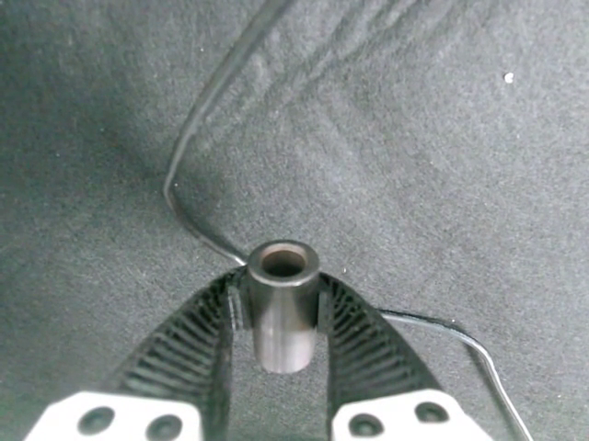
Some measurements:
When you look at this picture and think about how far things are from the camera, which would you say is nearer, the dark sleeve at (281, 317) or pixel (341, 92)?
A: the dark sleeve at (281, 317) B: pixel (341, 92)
A
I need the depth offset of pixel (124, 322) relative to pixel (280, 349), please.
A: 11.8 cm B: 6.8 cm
B
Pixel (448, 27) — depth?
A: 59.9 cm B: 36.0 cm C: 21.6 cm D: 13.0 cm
D
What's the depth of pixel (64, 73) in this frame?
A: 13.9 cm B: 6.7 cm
A
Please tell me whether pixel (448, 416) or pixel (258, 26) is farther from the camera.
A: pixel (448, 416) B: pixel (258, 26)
B
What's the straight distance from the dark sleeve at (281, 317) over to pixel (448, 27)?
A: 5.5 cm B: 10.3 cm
B
